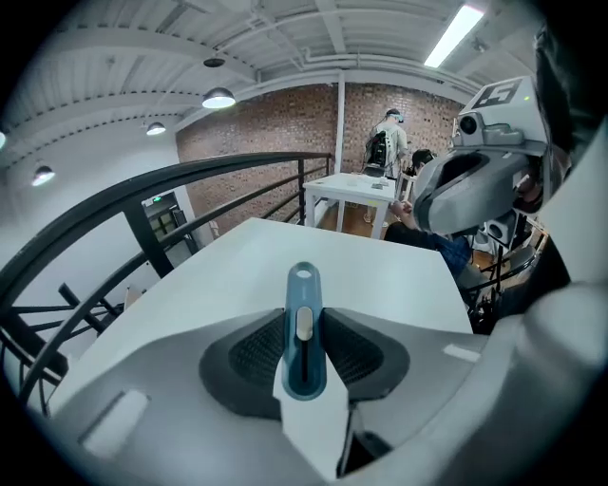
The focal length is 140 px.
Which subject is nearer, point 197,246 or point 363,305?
point 363,305

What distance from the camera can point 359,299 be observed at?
0.222m

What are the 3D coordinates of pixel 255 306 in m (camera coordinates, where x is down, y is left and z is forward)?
(0.108, 0.081, 0.216)

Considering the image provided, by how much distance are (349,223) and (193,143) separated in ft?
17.432

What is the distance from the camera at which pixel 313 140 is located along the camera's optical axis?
2536 millimetres

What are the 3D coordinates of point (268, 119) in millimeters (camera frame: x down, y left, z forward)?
(-2656, 795, 2545)

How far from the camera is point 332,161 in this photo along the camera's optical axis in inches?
104.80

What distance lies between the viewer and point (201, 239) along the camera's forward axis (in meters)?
5.418

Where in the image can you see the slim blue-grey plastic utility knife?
(302,286)

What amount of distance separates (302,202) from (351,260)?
4.543 ft

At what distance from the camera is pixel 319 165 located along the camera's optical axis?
9.198 ft

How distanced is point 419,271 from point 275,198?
3630 millimetres

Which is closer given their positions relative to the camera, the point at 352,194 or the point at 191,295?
the point at 191,295

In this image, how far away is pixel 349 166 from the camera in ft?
8.424

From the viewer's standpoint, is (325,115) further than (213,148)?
No

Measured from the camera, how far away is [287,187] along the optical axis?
329.0 cm

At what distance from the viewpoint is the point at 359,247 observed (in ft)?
1.126

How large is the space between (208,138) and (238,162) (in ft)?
14.462
